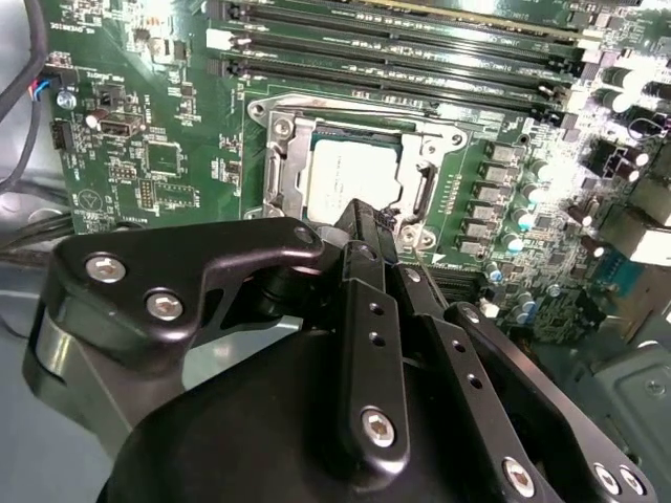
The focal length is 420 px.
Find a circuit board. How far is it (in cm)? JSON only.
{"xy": [537, 83], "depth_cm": 18.0}
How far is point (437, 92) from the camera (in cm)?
18.4
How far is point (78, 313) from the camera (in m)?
0.07
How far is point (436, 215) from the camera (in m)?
0.22
